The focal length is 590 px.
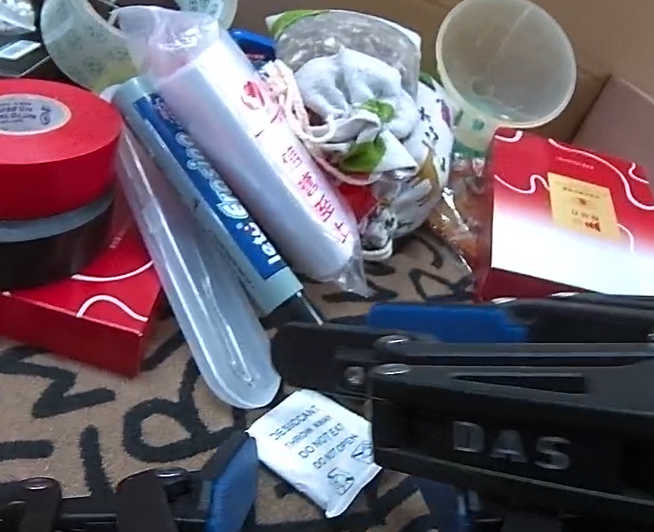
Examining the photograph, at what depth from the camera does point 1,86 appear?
7.59 inches

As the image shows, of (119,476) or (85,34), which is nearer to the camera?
(119,476)

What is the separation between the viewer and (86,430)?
0.155 m

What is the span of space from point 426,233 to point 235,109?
0.174 m

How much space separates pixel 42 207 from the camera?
167 mm

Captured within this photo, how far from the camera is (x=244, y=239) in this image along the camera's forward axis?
0.637 feet

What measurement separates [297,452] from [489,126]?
0.244 meters

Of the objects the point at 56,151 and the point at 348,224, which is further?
the point at 348,224

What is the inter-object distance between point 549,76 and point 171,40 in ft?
0.864

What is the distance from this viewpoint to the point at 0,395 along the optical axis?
0.152m

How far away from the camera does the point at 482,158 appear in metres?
0.339

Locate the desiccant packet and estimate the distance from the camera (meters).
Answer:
[318,461], 0.173 meters

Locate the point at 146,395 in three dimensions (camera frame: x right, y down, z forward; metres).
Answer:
(-0.056, 0.039, 0.174)

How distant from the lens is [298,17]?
0.295m

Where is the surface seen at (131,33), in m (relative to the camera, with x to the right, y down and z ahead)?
(-0.066, -0.079, 0.184)

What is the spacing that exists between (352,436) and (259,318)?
1.99 inches

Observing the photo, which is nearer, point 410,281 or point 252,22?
point 410,281

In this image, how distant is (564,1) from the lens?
38.8cm
